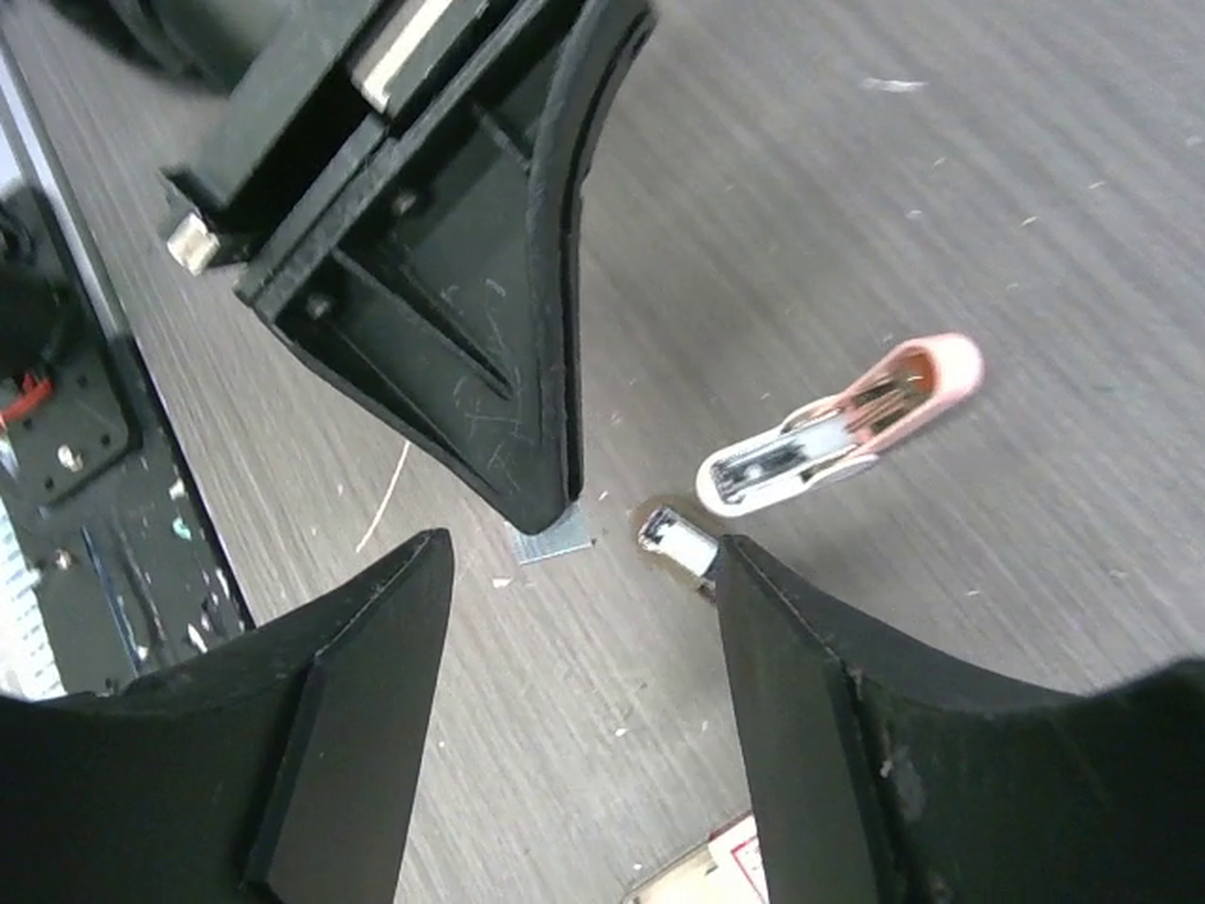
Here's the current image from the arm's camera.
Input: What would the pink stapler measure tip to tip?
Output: 115 mm.
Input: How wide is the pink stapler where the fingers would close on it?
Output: 29 mm.
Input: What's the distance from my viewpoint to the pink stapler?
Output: 272 mm.
